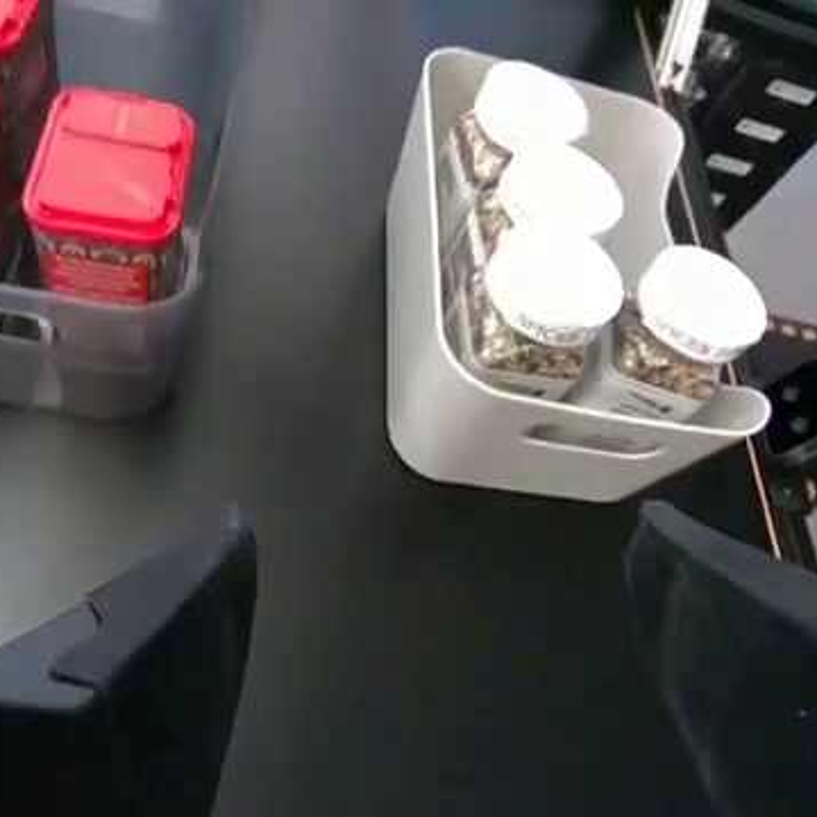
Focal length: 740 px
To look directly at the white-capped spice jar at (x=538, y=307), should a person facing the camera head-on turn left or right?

left

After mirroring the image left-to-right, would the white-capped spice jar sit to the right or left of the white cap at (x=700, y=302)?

right

